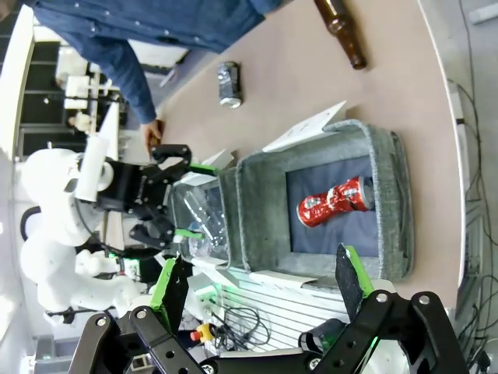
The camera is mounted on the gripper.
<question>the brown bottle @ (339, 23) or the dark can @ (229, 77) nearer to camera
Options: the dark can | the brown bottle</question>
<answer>the brown bottle</answer>
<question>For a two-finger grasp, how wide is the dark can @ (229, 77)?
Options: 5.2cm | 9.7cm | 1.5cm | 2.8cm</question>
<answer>5.2cm</answer>
